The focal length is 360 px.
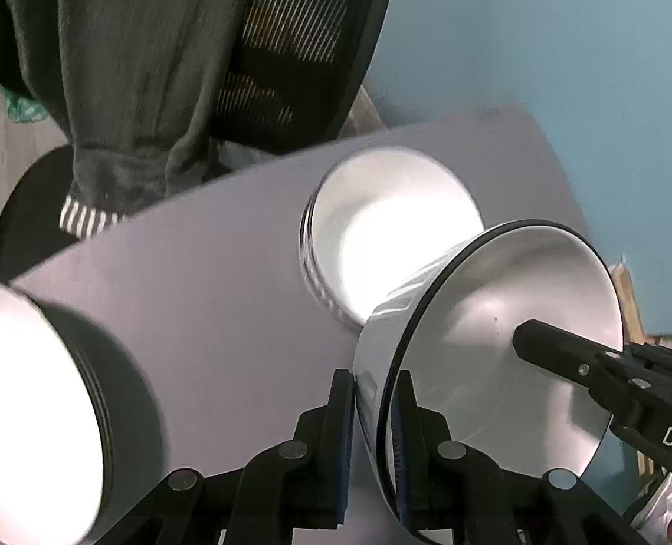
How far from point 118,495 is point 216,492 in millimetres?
195

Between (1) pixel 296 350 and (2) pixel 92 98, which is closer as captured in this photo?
(1) pixel 296 350

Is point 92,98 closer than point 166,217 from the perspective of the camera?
No

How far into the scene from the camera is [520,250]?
130 millimetres

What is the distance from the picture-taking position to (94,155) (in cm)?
37.5

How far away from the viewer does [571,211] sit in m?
0.355

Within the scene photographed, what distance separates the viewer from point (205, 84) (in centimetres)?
30.4

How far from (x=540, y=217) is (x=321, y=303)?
26.1 centimetres

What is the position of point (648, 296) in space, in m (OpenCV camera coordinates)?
(0.363, 0.024, 0.306)

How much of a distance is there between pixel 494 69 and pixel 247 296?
40.4 centimetres

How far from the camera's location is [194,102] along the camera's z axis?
325 millimetres

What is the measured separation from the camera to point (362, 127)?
70.8 cm

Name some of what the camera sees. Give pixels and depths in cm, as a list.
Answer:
- dark grey garment (166,25): 23.9 cm
- teal wall (608,37): 22.3 cm
- grey table (230,290): 23.0 cm

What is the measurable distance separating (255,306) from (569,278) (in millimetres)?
185

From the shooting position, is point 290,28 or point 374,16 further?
point 290,28

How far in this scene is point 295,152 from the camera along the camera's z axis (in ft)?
1.228

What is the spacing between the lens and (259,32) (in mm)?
265

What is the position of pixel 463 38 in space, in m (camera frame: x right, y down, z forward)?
(0.163, -0.319, 0.391)
